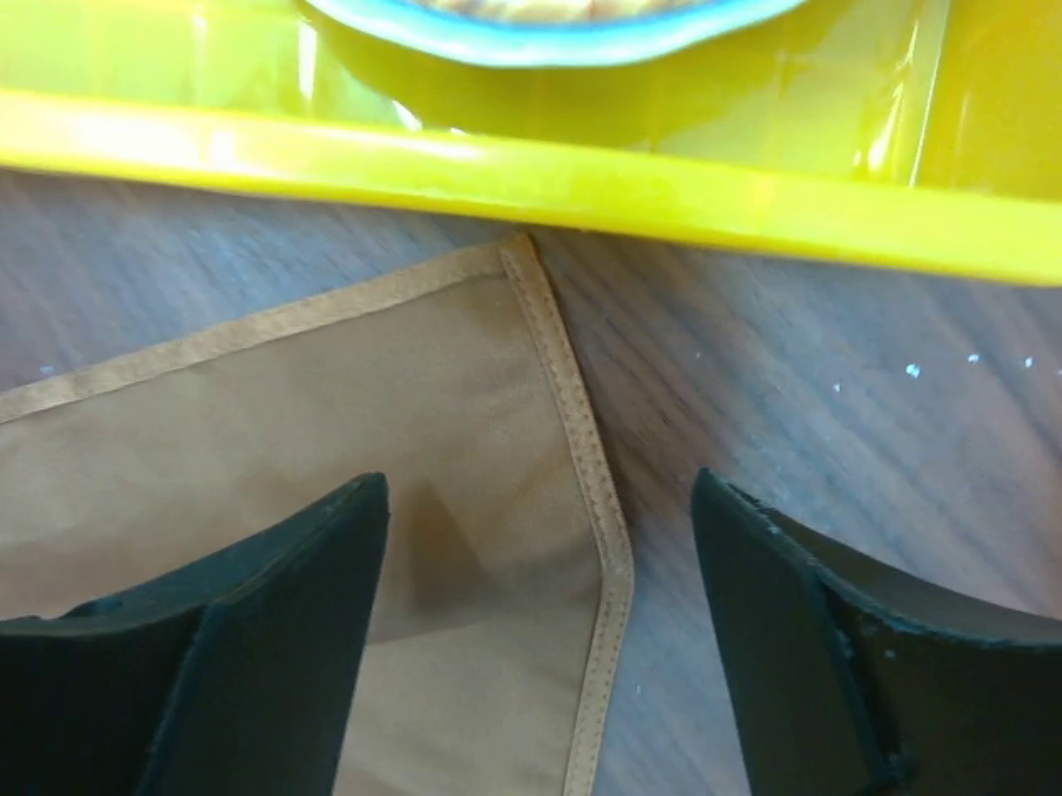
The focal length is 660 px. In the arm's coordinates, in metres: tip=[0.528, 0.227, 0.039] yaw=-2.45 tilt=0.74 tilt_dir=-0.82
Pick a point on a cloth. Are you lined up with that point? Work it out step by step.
Cloth: pixel (428, 373)
Where the gripper would land if lowered straight down: (543, 466)
Error right in the picture: about -0.028 m
Error up in the picture: about 0.024 m
Picture right, in the arm's axes = (cos(yaw), sin(yaw)) = (cos(-2.45), sin(-2.45)) = (-0.770, -0.638)
Picture up, in the arm's axes = (-sin(yaw), cos(yaw)) = (0.638, -0.770)
Move = error right * picture right + error up * picture up = -0.028 * (-0.770, -0.638) + 0.024 * (0.638, -0.770) = (0.037, -0.001) m
Goal = tip + move = (0.528, 0.227) + (0.037, -0.001) = (0.565, 0.226) m
Length of the move = sqrt(0.037^2 + (-0.001)^2) = 0.037 m
Lined up (within 0.02 m)? 0.037 >= 0.02, so no
